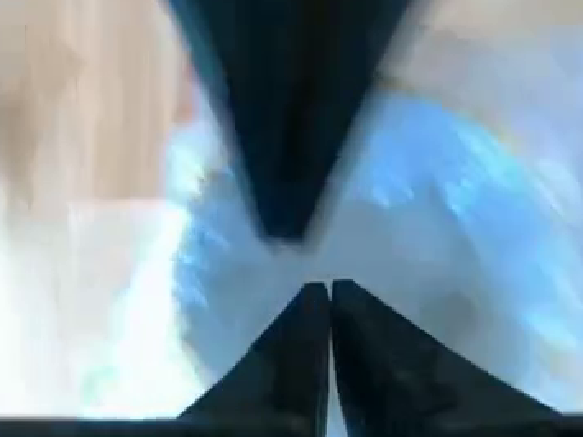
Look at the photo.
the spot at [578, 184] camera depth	20.4 centimetres
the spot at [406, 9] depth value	8.0 centimetres
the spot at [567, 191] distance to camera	20.5 centimetres
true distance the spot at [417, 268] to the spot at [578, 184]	6.9 centimetres
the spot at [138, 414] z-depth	22.4 centimetres
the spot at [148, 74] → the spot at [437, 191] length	12.9 centimetres
